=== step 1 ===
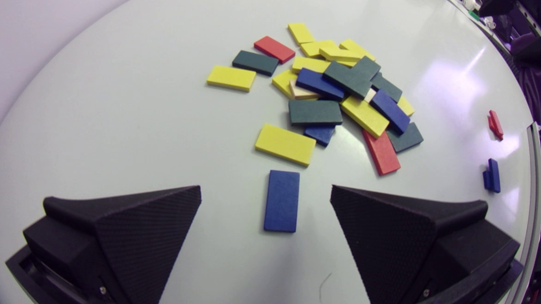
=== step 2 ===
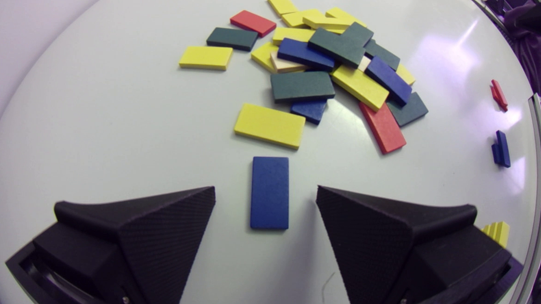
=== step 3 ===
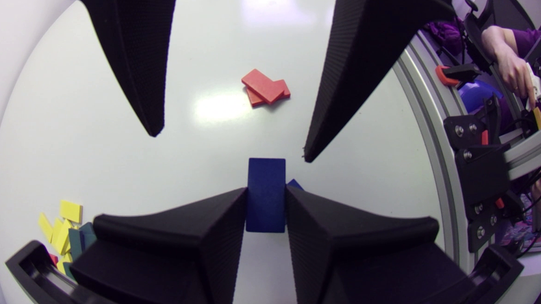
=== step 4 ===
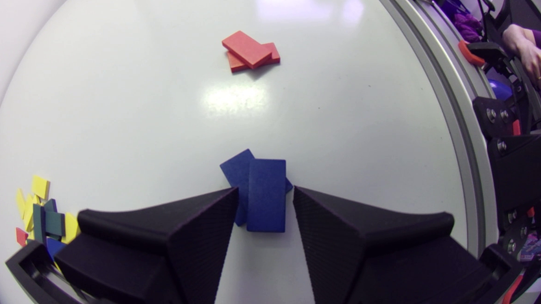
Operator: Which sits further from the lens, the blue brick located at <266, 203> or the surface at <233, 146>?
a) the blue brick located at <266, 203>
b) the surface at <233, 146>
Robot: b
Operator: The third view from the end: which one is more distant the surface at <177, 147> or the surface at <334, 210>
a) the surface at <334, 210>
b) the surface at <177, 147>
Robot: b
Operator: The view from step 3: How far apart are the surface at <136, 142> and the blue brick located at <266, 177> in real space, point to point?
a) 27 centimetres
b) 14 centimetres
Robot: b
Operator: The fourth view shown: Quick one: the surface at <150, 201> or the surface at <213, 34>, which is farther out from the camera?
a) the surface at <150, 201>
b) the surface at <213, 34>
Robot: b
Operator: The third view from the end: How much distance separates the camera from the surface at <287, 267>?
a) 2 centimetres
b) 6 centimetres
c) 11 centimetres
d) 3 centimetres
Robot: c
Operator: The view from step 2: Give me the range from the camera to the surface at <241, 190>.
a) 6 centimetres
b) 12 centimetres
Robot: b
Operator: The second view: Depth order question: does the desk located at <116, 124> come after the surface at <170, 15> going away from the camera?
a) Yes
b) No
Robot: b
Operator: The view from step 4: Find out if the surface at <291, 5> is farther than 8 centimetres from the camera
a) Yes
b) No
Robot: a
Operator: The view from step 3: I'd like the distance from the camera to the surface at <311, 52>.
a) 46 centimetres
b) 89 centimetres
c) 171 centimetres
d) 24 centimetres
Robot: d
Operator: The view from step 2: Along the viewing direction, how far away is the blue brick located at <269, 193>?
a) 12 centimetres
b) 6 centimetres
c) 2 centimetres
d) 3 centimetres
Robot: a
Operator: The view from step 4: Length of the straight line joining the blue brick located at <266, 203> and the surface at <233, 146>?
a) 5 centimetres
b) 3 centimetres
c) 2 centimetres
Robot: a
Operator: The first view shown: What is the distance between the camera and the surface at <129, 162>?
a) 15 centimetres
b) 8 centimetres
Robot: a
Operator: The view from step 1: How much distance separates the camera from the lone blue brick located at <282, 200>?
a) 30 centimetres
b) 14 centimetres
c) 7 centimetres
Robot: b
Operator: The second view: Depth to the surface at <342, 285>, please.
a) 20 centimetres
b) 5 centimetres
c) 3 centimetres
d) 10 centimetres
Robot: d
